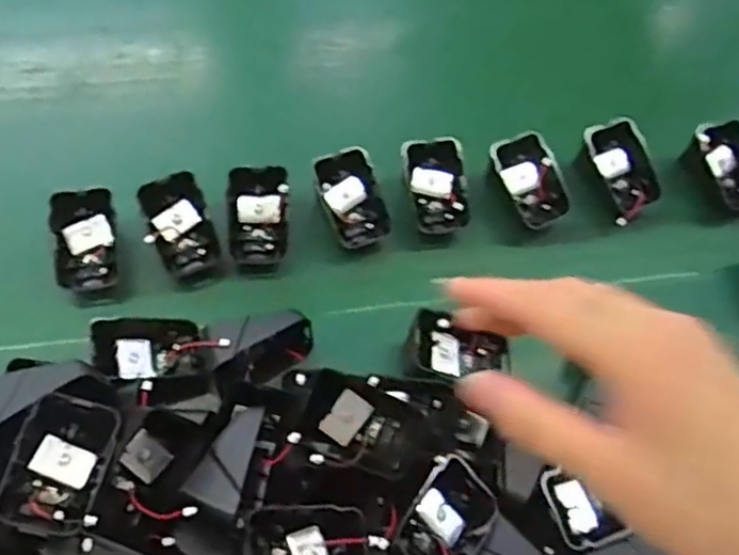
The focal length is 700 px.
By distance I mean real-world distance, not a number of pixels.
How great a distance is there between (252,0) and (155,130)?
0.17m

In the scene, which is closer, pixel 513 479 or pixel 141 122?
pixel 513 479

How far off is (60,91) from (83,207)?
0.494ft

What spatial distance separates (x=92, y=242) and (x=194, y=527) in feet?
0.68

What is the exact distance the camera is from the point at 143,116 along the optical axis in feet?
1.86

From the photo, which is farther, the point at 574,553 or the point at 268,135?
the point at 268,135

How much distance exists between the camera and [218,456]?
377 mm

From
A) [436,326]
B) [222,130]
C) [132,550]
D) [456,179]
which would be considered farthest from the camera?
[222,130]

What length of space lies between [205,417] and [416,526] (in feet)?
0.44

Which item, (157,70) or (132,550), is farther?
(157,70)

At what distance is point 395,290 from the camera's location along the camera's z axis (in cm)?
50.5

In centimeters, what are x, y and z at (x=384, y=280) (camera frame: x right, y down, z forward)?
(1.0, 0.2, 51.2)

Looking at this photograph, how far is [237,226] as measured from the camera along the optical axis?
0.50m

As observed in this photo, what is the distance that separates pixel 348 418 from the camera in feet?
1.32

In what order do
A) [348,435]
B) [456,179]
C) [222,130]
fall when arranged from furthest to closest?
[222,130] > [456,179] > [348,435]

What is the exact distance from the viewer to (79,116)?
1.802ft

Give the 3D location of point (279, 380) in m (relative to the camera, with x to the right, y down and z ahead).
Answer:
(-0.059, 0.067, 0.455)

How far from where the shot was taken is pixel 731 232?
0.58 m

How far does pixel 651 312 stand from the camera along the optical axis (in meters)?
0.25

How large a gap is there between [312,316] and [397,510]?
0.16 meters

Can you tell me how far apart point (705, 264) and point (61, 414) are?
46.9 cm

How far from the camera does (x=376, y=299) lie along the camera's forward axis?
50.2 centimetres

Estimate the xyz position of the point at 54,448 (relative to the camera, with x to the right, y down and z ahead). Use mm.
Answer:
(-165, 90, 358)
